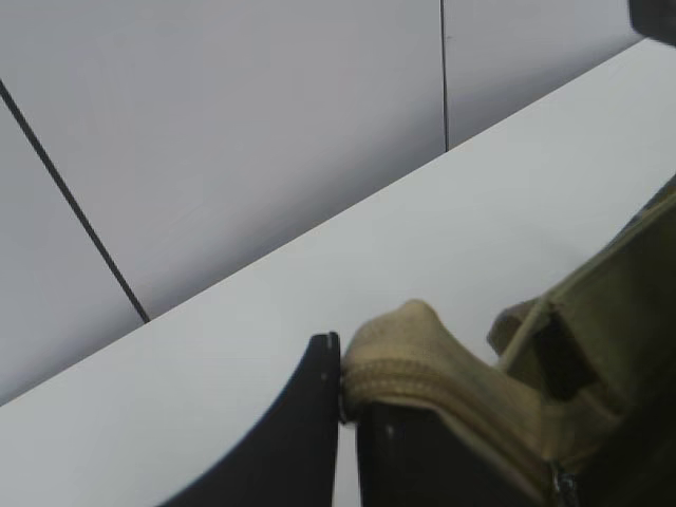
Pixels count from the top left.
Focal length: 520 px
Could you estimate how far the zipper tape seen at (407, 372) is from the camera?
9.4 centimetres
What's the distance from my viewpoint to the spot at pixel (337, 369)?
9.8 centimetres
If I drew a straight line from the zipper tape seen at (407, 372) to the spot at pixel (566, 87), how long would it be?
60.6 centimetres
Any idea how far the spot at pixel (481, 192) is from the spot at pixel (611, 98)?
21.6 centimetres
which is deeper the spot at pixel (223, 445) or the spot at pixel (566, 87)
The spot at pixel (566, 87)
Tell me how much more distant the spot at pixel (611, 98) is than the spot at pixel (481, 192).
8.5 centimetres
Depth comparison between the spot at pixel (259, 374) and the spot at pixel (412, 445): which is farther?
The spot at pixel (259, 374)
Between the spot at pixel (223, 445) and the spot at pixel (337, 369), what's the distance?
27.8 centimetres
